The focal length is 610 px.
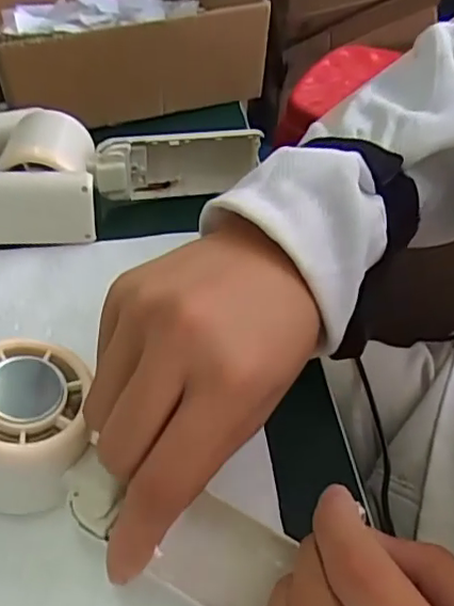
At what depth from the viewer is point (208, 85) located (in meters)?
0.479

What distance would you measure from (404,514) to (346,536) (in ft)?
0.711

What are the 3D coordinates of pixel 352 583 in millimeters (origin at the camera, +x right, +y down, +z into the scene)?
(36, 81, 174)

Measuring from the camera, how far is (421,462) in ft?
1.311

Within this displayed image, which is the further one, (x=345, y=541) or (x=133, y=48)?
(x=133, y=48)

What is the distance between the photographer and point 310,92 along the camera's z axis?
107.5 cm

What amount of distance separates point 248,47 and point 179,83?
0.056 m

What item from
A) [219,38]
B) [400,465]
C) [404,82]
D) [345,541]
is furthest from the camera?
[219,38]

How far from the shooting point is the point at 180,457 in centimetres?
19.3

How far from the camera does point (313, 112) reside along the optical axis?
1.099 metres

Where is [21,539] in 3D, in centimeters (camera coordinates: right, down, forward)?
(-8.5, 9.7, 24.1)

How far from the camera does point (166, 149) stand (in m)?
0.394

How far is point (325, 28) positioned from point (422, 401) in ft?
4.029

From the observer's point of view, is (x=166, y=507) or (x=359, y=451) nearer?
(x=166, y=507)

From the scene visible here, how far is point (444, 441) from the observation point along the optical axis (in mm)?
403

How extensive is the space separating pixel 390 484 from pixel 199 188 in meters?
0.231

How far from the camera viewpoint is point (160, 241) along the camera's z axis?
14.82 inches

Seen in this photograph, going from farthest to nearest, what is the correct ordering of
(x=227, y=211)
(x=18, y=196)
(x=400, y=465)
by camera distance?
(x=400, y=465)
(x=18, y=196)
(x=227, y=211)

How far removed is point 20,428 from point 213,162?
0.788 ft

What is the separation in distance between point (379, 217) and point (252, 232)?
6.0 centimetres

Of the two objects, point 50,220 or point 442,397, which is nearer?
point 50,220

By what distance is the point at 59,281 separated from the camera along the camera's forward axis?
348 mm

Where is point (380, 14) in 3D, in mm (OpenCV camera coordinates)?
(347, -653, 1488)
